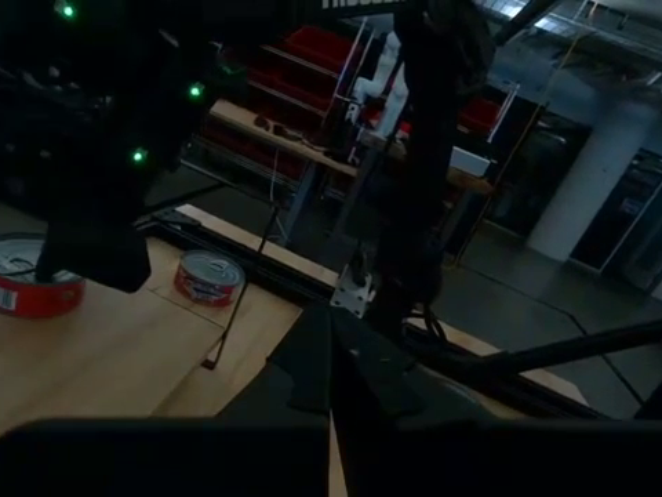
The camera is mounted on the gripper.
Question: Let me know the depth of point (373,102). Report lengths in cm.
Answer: I'd say 264.9 centimetres.

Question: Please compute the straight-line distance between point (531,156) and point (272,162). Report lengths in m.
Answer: Straight line: 3.192 metres.

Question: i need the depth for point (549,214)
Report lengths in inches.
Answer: Its depth is about 211.7 inches.

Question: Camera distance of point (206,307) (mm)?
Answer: Maybe 529 millimetres.

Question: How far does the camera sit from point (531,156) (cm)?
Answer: The camera is 525.6 centimetres from point (531,156).

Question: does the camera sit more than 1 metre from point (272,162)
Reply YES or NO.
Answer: YES

